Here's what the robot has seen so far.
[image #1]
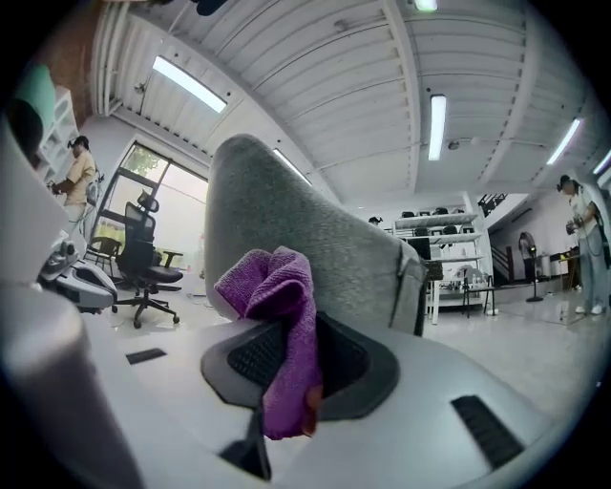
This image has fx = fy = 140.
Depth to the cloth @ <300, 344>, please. It's about 0.09 m away.
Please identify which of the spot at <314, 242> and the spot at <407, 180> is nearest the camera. The spot at <314, 242> is nearer the lens.
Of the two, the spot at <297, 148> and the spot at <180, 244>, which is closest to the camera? The spot at <297, 148> is in front.
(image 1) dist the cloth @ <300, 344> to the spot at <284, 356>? Somewhere around 0.02 m.
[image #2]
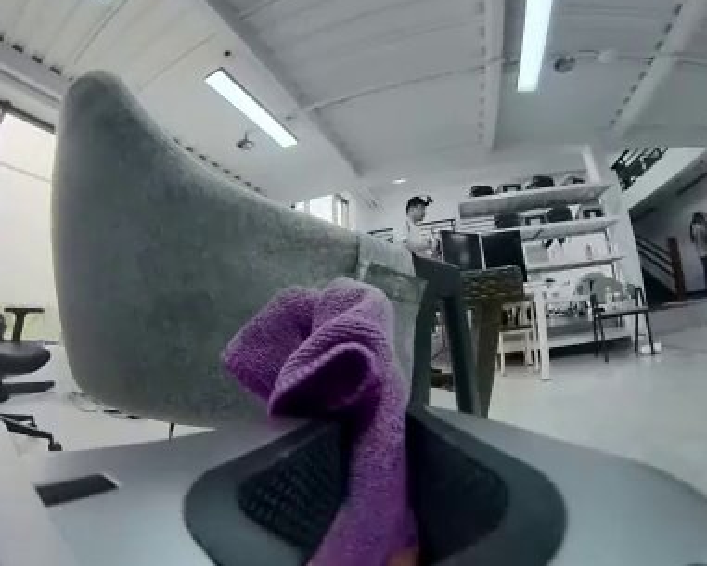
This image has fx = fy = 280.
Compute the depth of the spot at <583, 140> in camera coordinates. The depth is 2.95 m.
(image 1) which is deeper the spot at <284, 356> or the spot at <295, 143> The spot at <295, 143> is further.
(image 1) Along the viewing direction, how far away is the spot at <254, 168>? Roughly 0.16 m.
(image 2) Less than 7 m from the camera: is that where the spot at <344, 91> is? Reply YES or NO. YES
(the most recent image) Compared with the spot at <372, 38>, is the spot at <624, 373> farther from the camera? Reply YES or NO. NO
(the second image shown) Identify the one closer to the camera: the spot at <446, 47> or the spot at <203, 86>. The spot at <446, 47> is closer.
